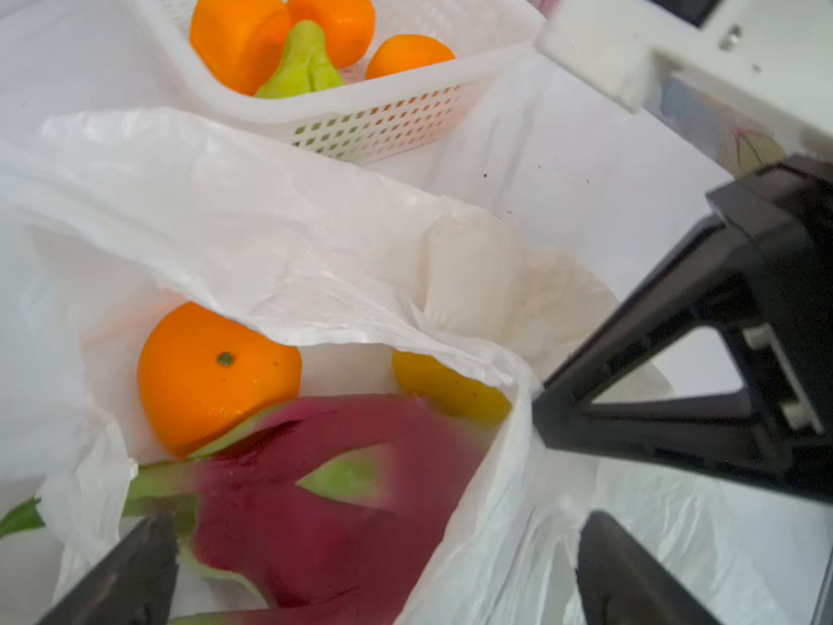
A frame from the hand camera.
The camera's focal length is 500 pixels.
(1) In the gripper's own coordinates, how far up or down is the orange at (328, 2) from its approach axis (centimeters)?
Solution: 8.3 centimetres up
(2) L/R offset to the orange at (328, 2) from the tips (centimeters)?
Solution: 3.5 centimetres to the left
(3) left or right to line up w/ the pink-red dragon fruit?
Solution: left
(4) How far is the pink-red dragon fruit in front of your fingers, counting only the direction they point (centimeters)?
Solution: roughly 5.6 centimetres
